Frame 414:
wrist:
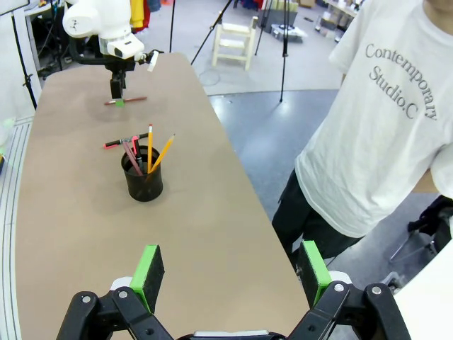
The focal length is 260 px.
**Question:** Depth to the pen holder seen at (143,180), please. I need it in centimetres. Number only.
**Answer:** 50.3

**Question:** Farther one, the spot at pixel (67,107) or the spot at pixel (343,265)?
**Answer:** spot at pixel (343,265)

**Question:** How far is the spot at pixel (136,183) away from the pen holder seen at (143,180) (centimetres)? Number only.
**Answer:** 2.3

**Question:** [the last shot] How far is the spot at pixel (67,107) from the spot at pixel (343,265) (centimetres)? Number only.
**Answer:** 173.6

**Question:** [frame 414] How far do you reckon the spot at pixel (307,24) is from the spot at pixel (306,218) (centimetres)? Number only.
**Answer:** 524.8

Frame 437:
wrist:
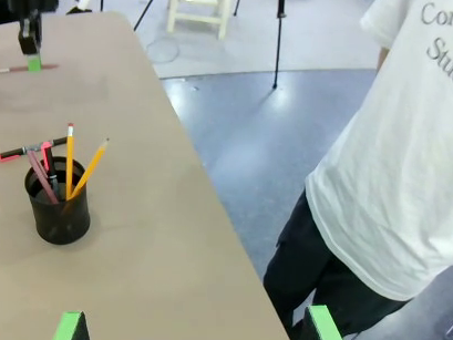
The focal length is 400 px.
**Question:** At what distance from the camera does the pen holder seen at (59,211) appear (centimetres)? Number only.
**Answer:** 47.9

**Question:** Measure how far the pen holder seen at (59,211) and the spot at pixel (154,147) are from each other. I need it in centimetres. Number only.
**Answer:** 25.1

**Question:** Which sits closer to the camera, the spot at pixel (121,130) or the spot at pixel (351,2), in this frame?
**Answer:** spot at pixel (121,130)

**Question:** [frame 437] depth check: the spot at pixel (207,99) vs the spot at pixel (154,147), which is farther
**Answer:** spot at pixel (207,99)

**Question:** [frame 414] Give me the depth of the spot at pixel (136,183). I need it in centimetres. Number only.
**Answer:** 51.2

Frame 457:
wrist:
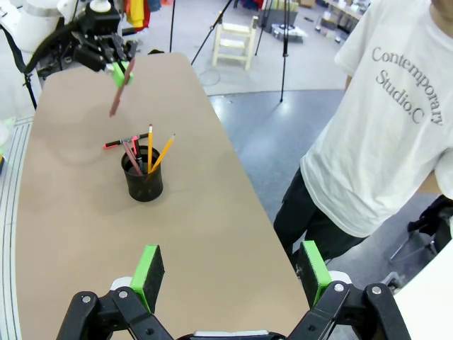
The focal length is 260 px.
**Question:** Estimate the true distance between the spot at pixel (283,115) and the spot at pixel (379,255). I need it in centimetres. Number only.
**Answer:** 150.9

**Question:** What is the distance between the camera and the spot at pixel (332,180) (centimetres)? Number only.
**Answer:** 66.2

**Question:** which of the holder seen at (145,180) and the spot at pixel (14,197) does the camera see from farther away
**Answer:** spot at pixel (14,197)

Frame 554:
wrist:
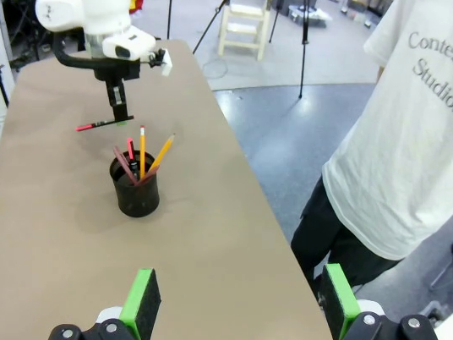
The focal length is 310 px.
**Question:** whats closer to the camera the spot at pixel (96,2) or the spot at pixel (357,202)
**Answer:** spot at pixel (96,2)

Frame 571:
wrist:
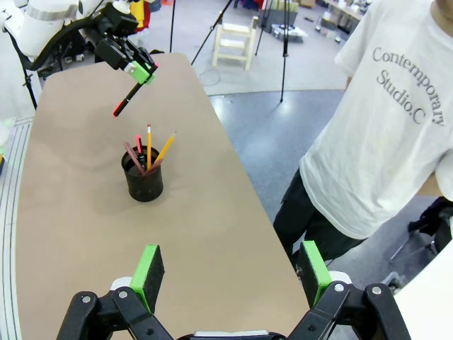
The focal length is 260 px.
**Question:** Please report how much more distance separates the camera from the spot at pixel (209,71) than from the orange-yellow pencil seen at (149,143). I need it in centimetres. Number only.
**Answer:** 215.4

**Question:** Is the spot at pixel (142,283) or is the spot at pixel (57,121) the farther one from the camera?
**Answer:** spot at pixel (57,121)

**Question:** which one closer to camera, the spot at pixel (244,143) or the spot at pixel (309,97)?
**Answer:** spot at pixel (244,143)

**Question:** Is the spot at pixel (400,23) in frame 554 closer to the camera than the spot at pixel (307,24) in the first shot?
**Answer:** yes

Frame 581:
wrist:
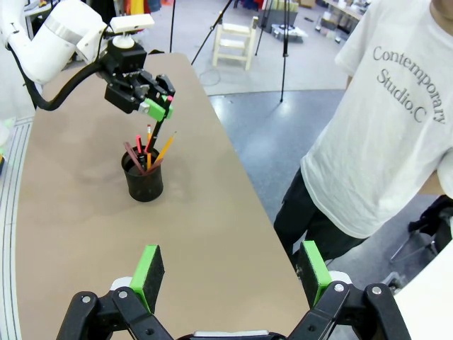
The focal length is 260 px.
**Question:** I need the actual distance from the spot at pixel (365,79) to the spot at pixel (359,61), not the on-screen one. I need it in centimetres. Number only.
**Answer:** 7.6

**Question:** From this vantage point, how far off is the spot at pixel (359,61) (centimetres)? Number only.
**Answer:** 53.9

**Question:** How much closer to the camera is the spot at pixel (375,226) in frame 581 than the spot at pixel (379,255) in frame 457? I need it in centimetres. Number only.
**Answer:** 94.7

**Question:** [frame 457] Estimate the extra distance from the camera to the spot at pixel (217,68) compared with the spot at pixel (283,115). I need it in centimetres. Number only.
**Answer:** 35.9

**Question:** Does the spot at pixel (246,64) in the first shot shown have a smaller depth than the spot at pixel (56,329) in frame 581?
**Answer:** no

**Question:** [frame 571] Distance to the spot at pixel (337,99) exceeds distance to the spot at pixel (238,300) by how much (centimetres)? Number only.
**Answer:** 231.0

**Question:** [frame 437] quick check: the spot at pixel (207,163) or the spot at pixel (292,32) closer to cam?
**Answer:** spot at pixel (207,163)

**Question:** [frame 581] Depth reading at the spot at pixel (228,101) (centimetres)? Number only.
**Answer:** 236.4

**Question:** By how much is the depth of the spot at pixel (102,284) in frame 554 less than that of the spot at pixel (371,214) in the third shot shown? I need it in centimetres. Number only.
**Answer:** 14.1

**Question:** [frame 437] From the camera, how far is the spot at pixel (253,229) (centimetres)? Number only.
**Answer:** 178.7

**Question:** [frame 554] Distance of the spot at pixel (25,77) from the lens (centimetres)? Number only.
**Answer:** 81.8

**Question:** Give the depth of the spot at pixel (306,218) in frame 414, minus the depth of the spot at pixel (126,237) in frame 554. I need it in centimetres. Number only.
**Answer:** 35.3

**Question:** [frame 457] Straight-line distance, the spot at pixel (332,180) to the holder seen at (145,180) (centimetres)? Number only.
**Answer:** 48.1

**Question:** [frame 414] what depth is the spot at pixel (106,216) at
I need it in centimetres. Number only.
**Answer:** 52.1

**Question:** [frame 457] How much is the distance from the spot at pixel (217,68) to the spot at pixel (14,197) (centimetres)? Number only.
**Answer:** 252.3

